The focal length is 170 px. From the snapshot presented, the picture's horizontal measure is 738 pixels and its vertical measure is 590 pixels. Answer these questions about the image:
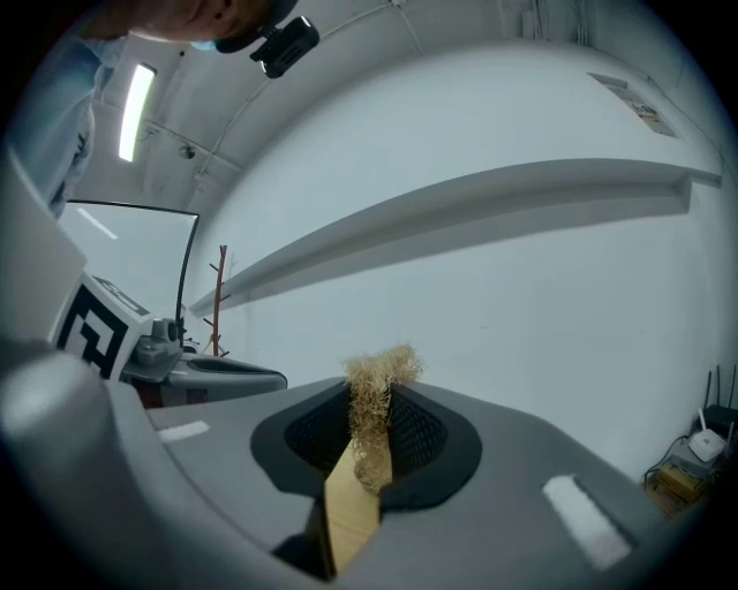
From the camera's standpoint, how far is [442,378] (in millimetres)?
484

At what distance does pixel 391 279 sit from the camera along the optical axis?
0.62m

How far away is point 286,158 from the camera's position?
0.94m

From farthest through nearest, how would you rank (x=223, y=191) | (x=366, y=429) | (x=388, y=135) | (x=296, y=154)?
(x=223, y=191)
(x=296, y=154)
(x=388, y=135)
(x=366, y=429)

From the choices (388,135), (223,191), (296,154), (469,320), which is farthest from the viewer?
(223,191)

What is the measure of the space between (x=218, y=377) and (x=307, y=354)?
72.0cm

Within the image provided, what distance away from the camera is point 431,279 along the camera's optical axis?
550 millimetres

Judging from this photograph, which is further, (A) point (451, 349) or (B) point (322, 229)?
(B) point (322, 229)

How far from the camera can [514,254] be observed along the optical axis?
17.02 inches

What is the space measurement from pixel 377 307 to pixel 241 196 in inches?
65.49

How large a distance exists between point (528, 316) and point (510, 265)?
158mm

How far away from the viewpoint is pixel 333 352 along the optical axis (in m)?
0.69

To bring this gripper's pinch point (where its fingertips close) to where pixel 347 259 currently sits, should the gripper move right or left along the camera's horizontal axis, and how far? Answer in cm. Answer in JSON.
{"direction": "left", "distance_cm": 9.2}

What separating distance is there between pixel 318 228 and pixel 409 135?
0.49 meters

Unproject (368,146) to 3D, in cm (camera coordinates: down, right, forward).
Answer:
(-60.0, -1.0, 58.5)

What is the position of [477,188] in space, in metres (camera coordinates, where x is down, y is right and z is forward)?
(-0.321, 0.325, 0.432)

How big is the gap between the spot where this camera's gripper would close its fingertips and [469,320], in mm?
477

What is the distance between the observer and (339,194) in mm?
604

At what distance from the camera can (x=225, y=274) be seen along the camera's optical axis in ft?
3.57

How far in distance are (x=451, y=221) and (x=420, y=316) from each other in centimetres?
34.1

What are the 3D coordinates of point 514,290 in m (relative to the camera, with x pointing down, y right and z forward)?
(-0.009, 0.419, 0.423)

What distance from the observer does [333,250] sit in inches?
30.28

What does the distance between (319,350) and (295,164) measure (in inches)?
41.30

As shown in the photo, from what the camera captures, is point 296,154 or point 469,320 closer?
point 469,320

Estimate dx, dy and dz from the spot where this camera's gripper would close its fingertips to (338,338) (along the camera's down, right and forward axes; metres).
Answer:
(0.127, -0.125, 0.583)

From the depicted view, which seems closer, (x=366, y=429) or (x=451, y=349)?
(x=366, y=429)

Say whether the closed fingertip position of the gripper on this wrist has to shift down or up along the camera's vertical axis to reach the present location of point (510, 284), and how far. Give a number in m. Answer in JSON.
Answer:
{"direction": "up", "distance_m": 0.082}
